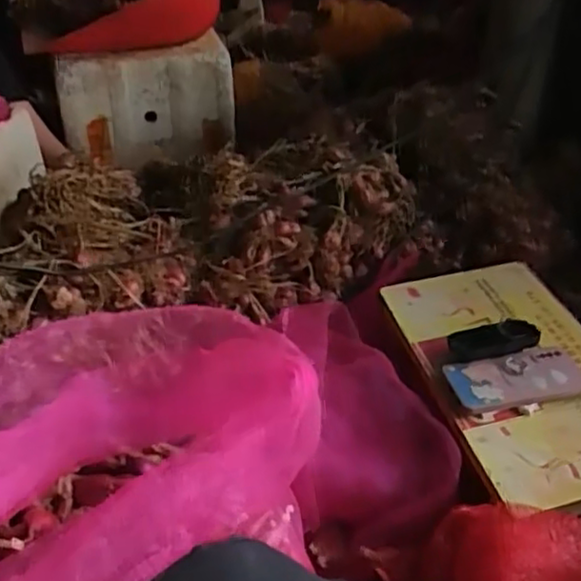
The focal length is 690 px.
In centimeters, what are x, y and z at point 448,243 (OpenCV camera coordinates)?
(25.7, -7.7, 112.8)

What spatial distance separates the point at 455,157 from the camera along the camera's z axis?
1.27m

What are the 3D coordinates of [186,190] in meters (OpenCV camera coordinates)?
(-0.161, -0.155, 1.075)

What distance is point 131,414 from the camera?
0.54 metres

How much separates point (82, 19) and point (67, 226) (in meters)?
0.61

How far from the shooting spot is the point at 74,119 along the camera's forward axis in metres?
1.48

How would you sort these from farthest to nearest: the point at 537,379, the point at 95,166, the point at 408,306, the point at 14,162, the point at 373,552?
the point at 14,162, the point at 95,166, the point at 408,306, the point at 537,379, the point at 373,552

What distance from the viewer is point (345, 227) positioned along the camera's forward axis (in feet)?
3.44

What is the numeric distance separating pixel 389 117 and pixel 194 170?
0.39 meters

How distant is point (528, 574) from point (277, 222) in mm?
605

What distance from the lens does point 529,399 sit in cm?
81.5

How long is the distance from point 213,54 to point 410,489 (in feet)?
3.50

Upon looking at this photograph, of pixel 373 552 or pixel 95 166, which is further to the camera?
pixel 95 166

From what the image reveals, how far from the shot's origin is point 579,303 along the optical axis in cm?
111.4

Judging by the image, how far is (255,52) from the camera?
6.535 feet

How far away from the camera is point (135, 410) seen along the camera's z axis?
538 millimetres

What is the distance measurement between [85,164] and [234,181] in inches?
9.37

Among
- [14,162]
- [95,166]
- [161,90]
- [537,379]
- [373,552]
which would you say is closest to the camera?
[373,552]

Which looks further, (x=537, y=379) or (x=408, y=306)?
(x=408, y=306)

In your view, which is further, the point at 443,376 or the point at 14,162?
the point at 14,162

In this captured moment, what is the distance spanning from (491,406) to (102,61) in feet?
3.28

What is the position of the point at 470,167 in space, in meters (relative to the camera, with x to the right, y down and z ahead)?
(0.334, -0.228, 1.285)

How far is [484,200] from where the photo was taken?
3.885 ft
